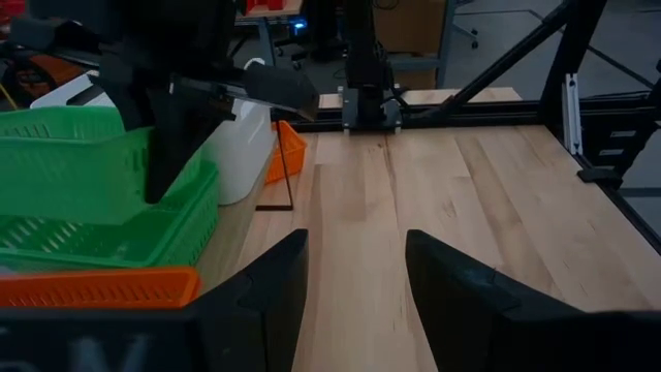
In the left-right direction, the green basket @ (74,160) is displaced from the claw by 0.150 m left.
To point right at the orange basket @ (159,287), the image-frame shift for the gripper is down.
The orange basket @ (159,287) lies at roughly 0.213 m from the camera.
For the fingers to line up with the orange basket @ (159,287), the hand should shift 0.121 m left.
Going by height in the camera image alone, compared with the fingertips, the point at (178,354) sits lower.
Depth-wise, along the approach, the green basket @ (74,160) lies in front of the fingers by 0.077 m.
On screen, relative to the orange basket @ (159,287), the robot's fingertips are higher.
